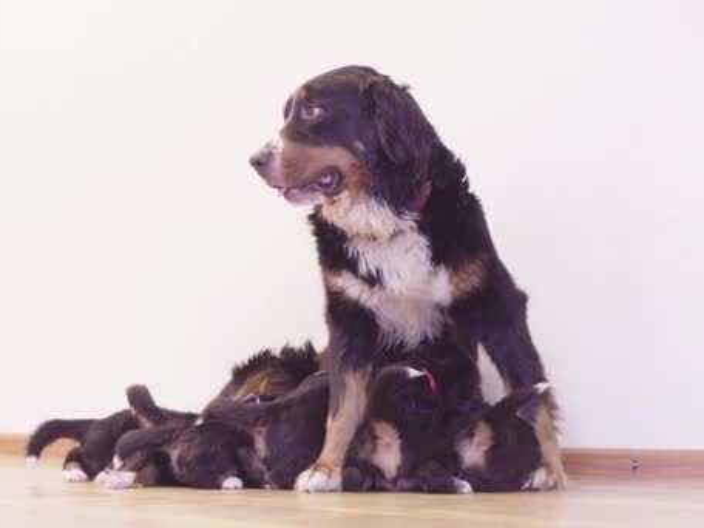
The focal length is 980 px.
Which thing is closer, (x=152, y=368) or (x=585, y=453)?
(x=585, y=453)

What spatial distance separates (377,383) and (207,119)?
76.1 inches

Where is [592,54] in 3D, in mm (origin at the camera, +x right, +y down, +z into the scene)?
(706, -615, 2892)

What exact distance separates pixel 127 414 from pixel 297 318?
0.77 m

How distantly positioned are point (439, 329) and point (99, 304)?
2.10 m

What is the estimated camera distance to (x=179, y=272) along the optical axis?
3.97 metres

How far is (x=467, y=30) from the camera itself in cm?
320

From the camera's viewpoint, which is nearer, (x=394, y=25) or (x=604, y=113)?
(x=604, y=113)

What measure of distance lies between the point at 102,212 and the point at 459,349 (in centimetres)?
224

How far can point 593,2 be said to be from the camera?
9.50ft

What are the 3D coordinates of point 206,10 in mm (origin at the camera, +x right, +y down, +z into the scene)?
(-596, -1037, 4023)

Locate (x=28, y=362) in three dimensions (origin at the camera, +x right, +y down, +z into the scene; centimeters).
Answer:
(-147, 45, 449)

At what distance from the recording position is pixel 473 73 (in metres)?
3.17

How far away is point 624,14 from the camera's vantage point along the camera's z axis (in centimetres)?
283

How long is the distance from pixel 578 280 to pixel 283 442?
3.24 ft

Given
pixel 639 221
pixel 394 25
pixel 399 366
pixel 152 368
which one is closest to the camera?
pixel 399 366

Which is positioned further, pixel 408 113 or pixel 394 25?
pixel 394 25

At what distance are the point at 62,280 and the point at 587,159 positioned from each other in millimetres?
2523

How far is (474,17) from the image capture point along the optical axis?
3179 millimetres

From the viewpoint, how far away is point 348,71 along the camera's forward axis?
2609mm

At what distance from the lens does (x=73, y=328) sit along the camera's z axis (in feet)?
14.2

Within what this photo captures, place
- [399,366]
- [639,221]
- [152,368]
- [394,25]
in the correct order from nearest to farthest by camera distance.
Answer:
1. [399,366]
2. [639,221]
3. [394,25]
4. [152,368]

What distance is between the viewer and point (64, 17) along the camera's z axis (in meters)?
4.62
